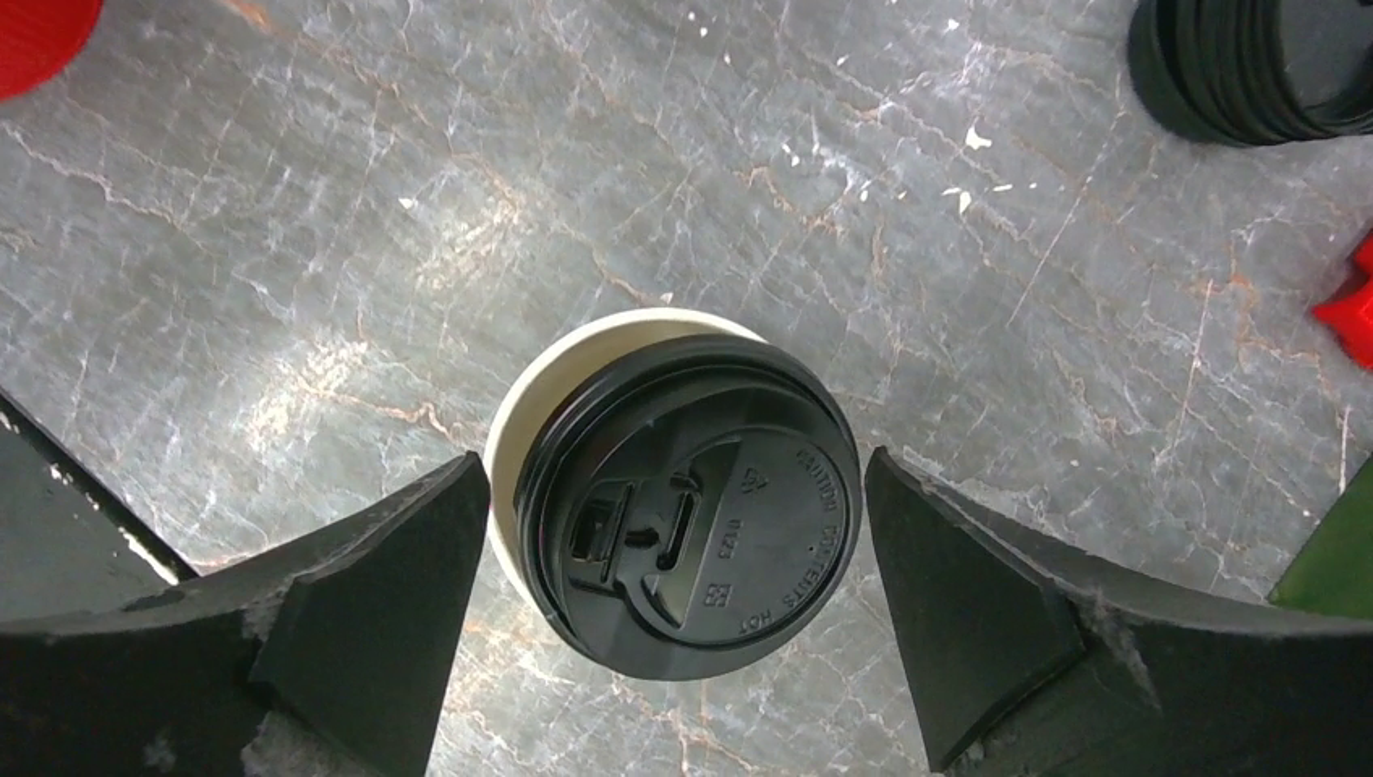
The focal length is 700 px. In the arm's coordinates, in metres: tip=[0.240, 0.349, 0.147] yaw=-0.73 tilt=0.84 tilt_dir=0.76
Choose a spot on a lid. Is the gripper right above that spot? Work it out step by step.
Lid: at (688, 505)
Going straight down, the gripper lands at: (674, 466)
Error right in the picture ≈ 0.003 m
Error up in the picture ≈ -0.009 m
Picture right, in the arm's axes = (cos(yaw), sin(yaw)) = (cos(-0.73), sin(-0.73)) = (0.745, -0.667)
Picture up, in the arm's axes = (-sin(yaw), cos(yaw)) = (0.667, 0.745)
Move = error right × picture right + error up × picture up = 0.003 × (0.745, -0.667) + (-0.009) × (0.667, 0.745) = (-0.004, -0.009) m
Goal = tip + move = (0.240, 0.349) + (-0.004, -0.009) = (0.236, 0.340) m
Length of the move = √((-0.004)² + (-0.009)²) = 0.010 m
Lined up (within 0.02 m)? 0.010 < 0.02, so yes
